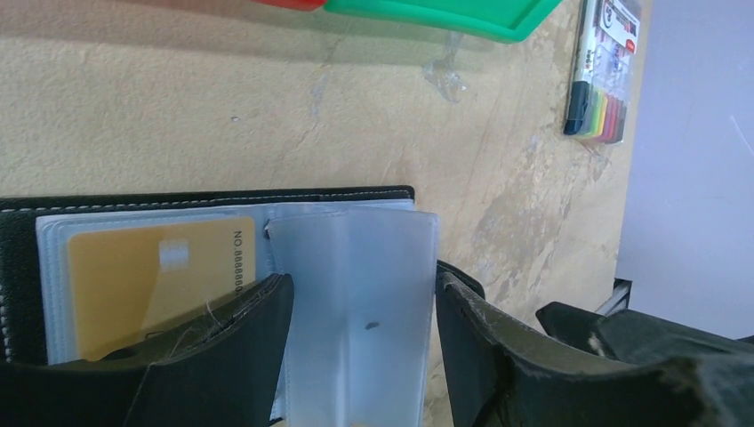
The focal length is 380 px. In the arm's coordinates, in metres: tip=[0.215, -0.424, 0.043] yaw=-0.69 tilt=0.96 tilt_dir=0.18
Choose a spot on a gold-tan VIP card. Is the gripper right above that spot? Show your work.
Gold-tan VIP card: pixel (150, 271)
Spot straight below the gripper: (362, 281)
Gap right in the picture ≈ -0.067 m
Gap up in the picture ≈ 0.012 m
Picture right, in the arm's axes = (cos(yaw), sin(yaw)) = (cos(-0.69), sin(-0.69)) = (0.771, -0.637)
Picture up, in the arm's axes = (-sin(yaw), cos(yaw)) = (0.637, 0.771)
Move = gap right · picture right + gap up · picture up = -0.067 · (0.771, -0.637) + 0.012 · (0.637, 0.771) = (-0.044, 0.052) m
Goal = tip + move = (0.215, -0.424) + (-0.044, 0.052) = (0.171, -0.372) m
Length of the move = √((-0.044)² + 0.052²) = 0.068 m
Lined up (within 0.02 m)? 0.068 ≥ 0.02, so no
